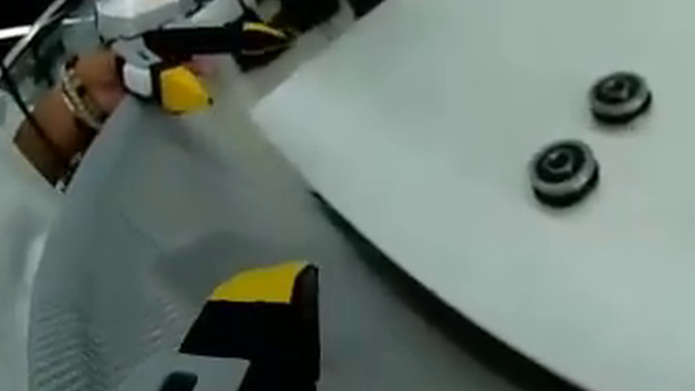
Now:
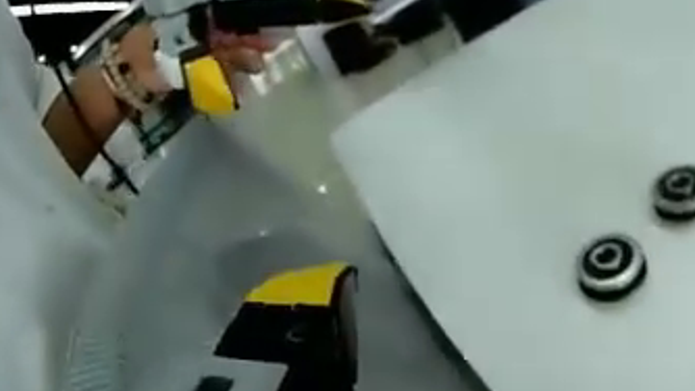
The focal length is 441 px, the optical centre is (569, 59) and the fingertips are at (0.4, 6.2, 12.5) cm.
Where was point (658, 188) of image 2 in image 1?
[594, 94]
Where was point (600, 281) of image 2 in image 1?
[555, 185]
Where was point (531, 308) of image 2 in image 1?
[489, 226]
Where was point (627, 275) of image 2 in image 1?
[581, 177]
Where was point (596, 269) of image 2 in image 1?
[550, 174]
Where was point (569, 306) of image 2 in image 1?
[526, 215]
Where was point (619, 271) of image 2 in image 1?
[572, 174]
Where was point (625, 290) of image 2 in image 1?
[580, 192]
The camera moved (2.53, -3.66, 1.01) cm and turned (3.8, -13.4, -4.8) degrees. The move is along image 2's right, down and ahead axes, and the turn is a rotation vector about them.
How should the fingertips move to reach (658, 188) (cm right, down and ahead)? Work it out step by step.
In image 1: (594, 94)
Lens distortion: too large to triangulate
Depth: about 28.1 cm
Right of the camera: about 6.0 cm
Down from the camera: about 8.6 cm
Offset = (right, down, depth) - fingertips = (6.0, 8.6, 28.1) - (0.4, 6.2, 12.5) = (5.6, 2.4, 15.6) cm
Between the fingers? no
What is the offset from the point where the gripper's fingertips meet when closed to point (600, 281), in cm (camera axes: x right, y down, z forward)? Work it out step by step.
In image 1: (555, 185)
Lens distortion: too large to triangulate
Depth: about 22.8 cm
Right of the camera: about 1.8 cm
Down from the camera: about 12.7 cm
Offset = (right, down, depth) - fingertips = (1.8, 12.7, 22.8) - (0.4, 6.2, 12.5) = (1.4, 6.5, 10.3) cm
Between the fingers? no
